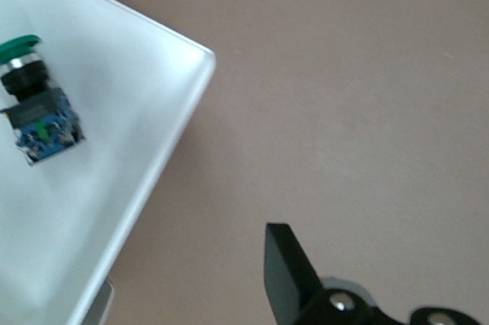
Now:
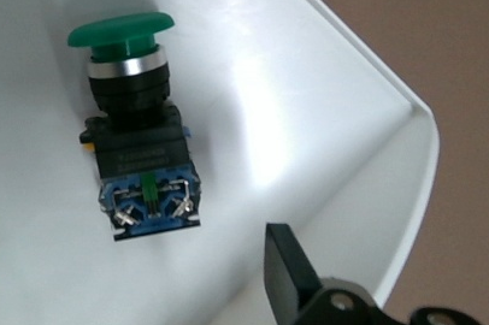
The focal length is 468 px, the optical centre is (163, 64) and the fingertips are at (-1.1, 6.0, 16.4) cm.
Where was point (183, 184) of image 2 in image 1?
[60, 124]
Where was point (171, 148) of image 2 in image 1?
[46, 103]
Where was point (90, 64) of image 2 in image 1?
out of view
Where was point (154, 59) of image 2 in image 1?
[29, 57]
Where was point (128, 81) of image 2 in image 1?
[15, 72]
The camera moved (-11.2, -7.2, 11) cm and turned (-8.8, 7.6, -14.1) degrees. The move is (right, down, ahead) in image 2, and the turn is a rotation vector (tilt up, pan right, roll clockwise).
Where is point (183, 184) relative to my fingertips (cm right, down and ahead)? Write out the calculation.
Match in image 1: (60, 124)
Lens distortion: small
Corrected for the turn = (60, 124) rotated by (8.8, -7.6, 14.1) degrees = (-10, 18)
Disparity in x = -10 - 183 = -193 px
Pixels from centre = -10 - 163 = -173 px
Depth = (focal length * move right - pixels from centre * move ahead) / disparity = (468 * (-11.2) - (-173) * 11) / (-193) = (-5241.6 - (-1903)) / (-193) = -3338.6 / (-193) = 17.3 cm
Right of the camera = (x - centre x) * depth / focal length = (183 - 163) * 17.3 / 468 = 0.7 cm
Down from the camera = (y - centre y) * depth / focal length = (184 - 64) * 17.3 / 468 = 4.4 cm
Offset = (right, down, depth) - fingertips = (0.7, 4.4, 17.3) - (-1.1, 6.0, 16.4) = (1.8, -1.6, 0.9) cm
If I closed now, would that point be between the fingertips? maybe
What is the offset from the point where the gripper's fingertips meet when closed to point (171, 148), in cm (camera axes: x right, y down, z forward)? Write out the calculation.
Match in image 1: (46, 103)
Lens distortion: small
Corrected for the turn = (46, 103) rotated by (8.8, -7.6, 14.1) degrees = (-20, -7)
Disparity in x = -20 - 171 = -191 px
Pixels from centre = -20 - 163 = -183 px
Depth = (focal length * move right - pixels from centre * move ahead) / disparity = (468 * (-11.2) - (-183) * 11) / (-191) = (-5241.6 - (-2013)) / (-191) = -3228.6 / (-191) = 16.9 cm
Right of the camera = (x - centre x) * depth / focal length = (171 - 163) * 16.9 / 468 = 0.3 cm
Down from the camera = (y - centre y) * depth / focal length = (148 - 64) * 16.9 / 468 = 3.0 cm
Offset = (right, down, depth) - fingertips = (0.3, 3.0, 16.9) - (-1.1, 6.0, 16.4) = (1.4, -3.0, 0.5) cm
If I closed now, would that point be between the fingertips? no
